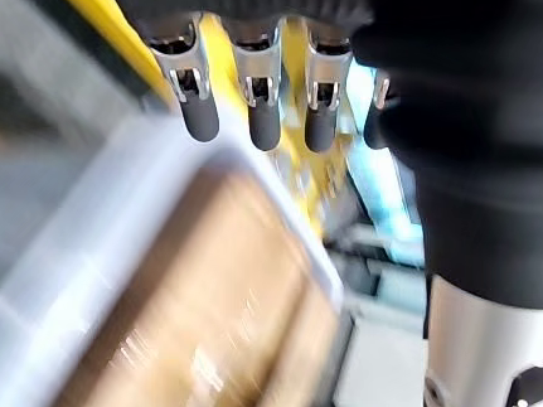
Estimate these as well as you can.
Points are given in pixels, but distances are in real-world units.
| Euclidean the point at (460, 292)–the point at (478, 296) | 3 mm |
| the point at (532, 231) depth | 51 mm |
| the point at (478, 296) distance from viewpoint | 60 mm |
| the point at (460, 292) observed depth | 62 mm |
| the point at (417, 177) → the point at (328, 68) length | 81 mm |
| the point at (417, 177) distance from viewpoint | 62 mm |
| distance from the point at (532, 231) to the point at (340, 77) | 97 mm |
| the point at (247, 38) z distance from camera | 121 mm |
